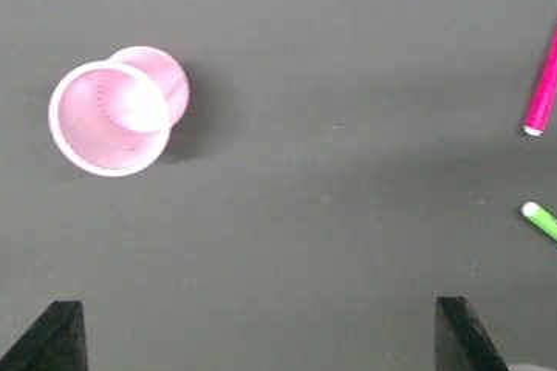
From the camera's view, which side of the gripper is the cup not on, left or right?

right

Which vertical edge of the frame is not the closest one to the cup, right or left?

right

